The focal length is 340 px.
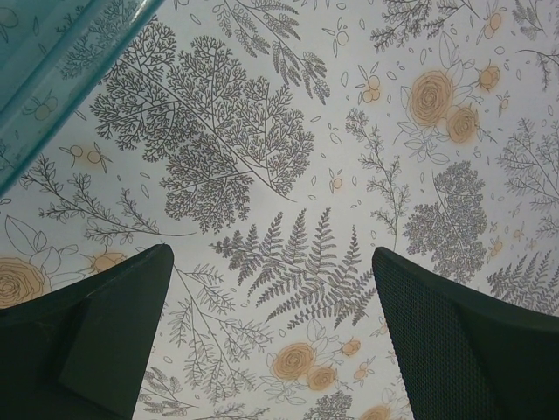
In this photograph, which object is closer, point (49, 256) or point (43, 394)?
point (43, 394)

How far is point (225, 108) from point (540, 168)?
0.299 meters

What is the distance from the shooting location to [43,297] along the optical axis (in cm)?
8.9

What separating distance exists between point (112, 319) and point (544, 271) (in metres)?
0.447

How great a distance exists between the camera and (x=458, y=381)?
81mm

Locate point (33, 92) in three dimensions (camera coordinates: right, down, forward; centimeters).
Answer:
(-7.2, -3.7, 10.2)

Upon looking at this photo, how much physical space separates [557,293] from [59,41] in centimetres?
52.1

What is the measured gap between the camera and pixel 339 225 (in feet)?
0.854

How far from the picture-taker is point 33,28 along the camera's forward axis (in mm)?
161

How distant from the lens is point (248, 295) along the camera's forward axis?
255 mm

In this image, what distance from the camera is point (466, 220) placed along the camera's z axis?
1.003ft

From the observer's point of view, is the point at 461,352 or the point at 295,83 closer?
the point at 461,352

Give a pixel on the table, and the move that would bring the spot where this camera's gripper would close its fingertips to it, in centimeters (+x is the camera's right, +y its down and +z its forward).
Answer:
(262,131), offset (-0.5, -6.9, 6.7)

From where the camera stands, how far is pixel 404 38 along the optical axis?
0.226 m

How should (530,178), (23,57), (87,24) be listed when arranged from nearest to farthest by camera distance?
1. (87,24)
2. (23,57)
3. (530,178)

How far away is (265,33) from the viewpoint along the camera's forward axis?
7.75 inches

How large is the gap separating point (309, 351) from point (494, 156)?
231 mm

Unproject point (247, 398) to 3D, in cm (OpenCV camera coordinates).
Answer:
(-2.1, 15.8, 29.1)
